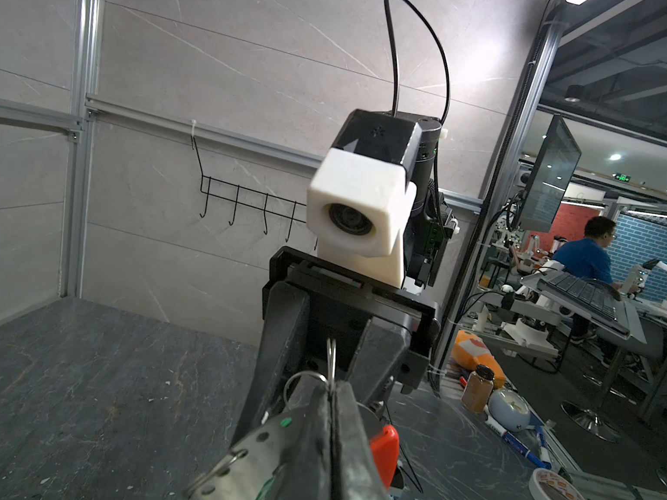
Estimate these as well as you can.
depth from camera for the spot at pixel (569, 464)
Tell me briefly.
The spot at pixel (569, 464) sits about 650 mm away.
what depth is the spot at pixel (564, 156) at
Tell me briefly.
613 mm or so.
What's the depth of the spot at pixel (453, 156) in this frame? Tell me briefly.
It's 707 mm away.
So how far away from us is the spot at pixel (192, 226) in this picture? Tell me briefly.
Approximately 776 mm.
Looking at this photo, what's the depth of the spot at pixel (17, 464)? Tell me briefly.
Around 407 mm.
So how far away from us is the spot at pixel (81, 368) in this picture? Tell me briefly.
Around 573 mm.
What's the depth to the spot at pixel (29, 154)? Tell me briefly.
That's 617 mm.
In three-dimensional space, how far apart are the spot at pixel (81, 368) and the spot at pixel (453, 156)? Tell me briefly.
They're about 904 mm apart.
